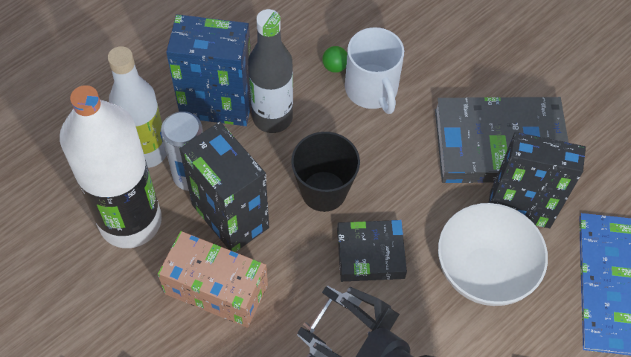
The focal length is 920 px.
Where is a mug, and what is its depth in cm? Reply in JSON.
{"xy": [374, 58], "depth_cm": 139.0}
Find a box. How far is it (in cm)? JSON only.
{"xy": [538, 177], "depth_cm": 117.1}
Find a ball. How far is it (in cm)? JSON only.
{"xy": [335, 59], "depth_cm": 136.8}
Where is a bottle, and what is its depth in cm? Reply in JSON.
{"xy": [271, 76], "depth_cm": 122.2}
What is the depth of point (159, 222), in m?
1.269
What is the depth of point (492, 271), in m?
1.248
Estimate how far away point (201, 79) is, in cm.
125.9
